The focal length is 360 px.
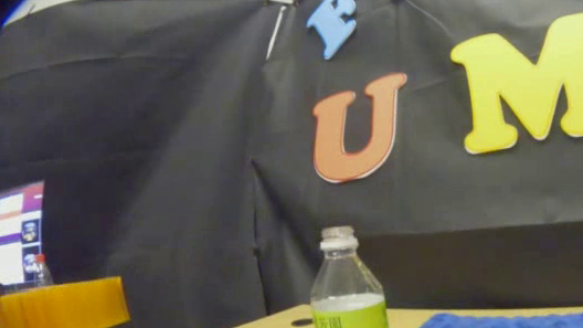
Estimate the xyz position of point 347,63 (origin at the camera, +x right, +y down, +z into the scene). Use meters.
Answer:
(0.139, -0.348, 1.077)

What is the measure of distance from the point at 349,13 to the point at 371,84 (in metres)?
0.369

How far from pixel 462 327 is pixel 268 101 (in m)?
1.069

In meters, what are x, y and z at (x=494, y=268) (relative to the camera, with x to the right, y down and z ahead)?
(0.402, 0.229, 0.614)

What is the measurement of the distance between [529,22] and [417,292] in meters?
0.759

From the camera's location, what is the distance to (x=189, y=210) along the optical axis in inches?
45.58

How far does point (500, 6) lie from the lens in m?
0.705

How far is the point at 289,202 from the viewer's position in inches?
44.18

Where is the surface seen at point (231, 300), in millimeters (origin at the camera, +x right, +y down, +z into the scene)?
(-222, 474, 1118)

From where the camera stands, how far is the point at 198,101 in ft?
4.190

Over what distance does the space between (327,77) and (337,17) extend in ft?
0.911

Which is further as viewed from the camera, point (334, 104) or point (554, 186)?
point (334, 104)

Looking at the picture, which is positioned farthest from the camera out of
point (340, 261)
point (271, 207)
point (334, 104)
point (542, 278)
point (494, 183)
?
point (271, 207)

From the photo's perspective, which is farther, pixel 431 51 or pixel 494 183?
pixel 431 51

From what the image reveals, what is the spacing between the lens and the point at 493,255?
24.32 inches

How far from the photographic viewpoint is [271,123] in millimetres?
1266

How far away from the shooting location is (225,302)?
1.111m

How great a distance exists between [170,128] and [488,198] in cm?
101.8

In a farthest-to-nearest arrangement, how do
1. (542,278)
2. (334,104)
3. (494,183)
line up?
(334,104)
(494,183)
(542,278)

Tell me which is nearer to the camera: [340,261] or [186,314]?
[340,261]

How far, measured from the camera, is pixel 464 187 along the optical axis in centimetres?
69.6

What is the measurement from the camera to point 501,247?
604mm

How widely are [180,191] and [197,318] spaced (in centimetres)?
45.0
